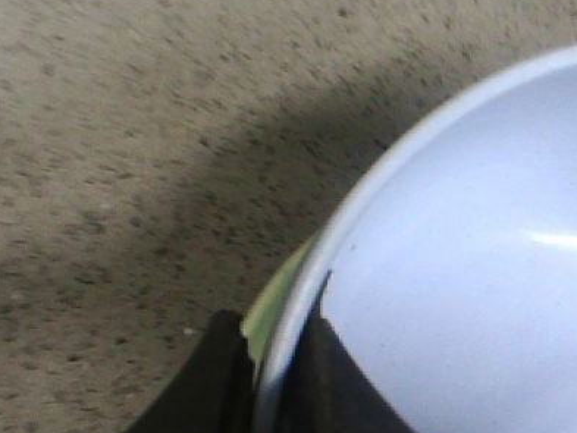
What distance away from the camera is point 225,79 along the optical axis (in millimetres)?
232

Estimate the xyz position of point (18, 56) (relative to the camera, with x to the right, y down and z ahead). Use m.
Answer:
(-0.083, -0.049, 0.220)

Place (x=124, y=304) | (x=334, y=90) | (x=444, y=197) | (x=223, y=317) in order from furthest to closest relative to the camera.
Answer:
1. (x=334, y=90)
2. (x=124, y=304)
3. (x=444, y=197)
4. (x=223, y=317)

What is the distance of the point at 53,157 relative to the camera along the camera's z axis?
0.22 m

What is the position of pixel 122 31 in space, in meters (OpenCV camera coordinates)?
(-0.053, -0.059, 0.228)

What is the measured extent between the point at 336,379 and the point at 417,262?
0.07 metres

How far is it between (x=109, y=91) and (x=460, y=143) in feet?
0.40

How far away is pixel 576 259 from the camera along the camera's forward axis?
0.17 meters

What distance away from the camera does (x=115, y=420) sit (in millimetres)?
205

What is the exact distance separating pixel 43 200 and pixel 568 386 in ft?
0.50

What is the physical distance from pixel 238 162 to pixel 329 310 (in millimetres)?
86

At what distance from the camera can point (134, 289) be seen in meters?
0.21

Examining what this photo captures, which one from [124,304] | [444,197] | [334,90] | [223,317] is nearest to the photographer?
[223,317]

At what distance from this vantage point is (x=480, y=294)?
16.7 cm

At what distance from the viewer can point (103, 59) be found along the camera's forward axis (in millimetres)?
225

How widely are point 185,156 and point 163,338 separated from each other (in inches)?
2.22

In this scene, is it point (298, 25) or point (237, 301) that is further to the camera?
point (298, 25)

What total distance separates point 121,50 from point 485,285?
0.439 feet

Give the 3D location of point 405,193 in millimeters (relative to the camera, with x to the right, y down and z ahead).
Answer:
(24, -5, 150)

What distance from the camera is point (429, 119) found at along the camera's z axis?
120 mm

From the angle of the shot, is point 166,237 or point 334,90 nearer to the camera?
point 166,237

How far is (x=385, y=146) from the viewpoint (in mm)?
239

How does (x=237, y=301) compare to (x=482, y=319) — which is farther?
(x=237, y=301)
